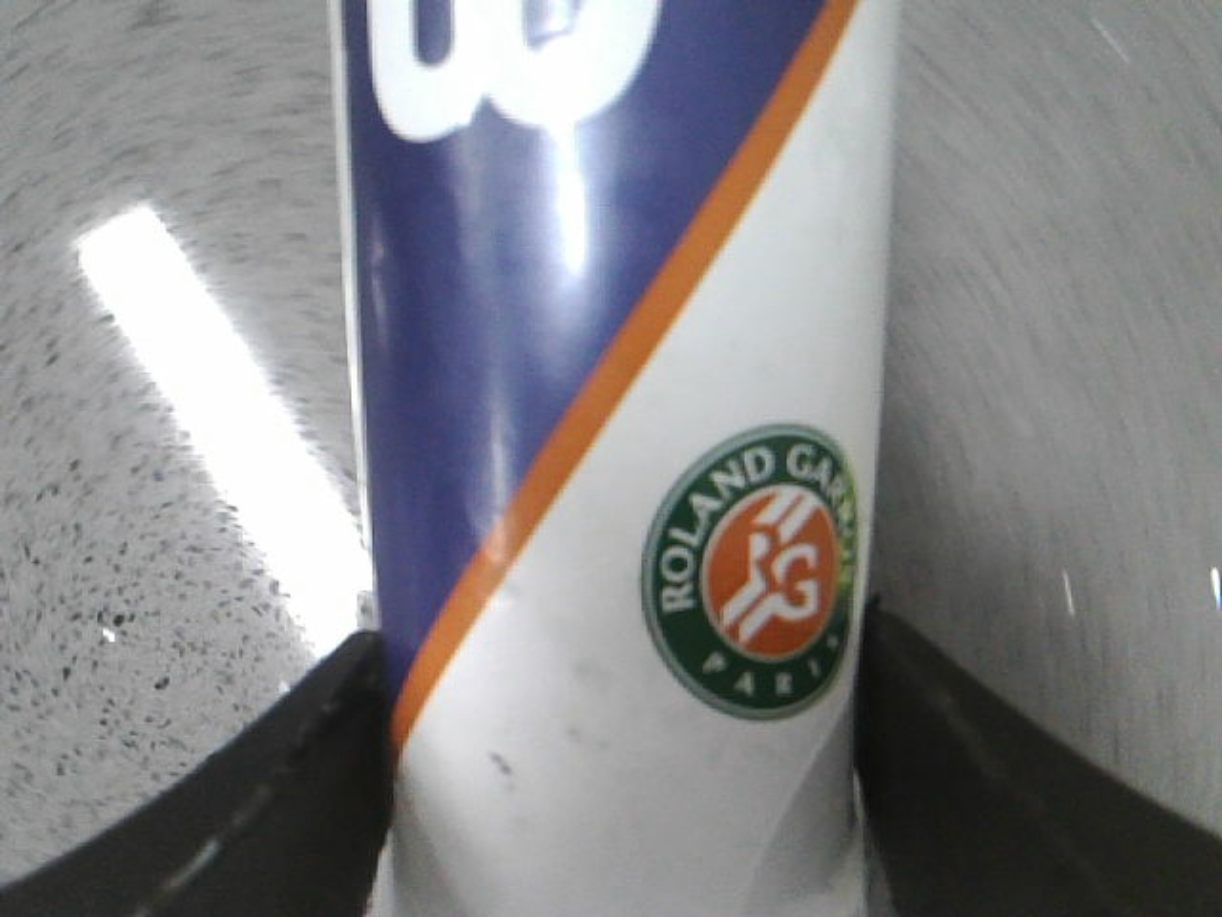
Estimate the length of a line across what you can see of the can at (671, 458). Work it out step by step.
Physical size ≈ 5.7 cm
Opposite edges: (361, 458), (873, 458)
Apparent size = 873 - 361 = 512 px
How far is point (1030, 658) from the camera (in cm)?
23.7
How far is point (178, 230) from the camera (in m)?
0.222
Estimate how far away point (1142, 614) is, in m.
0.240
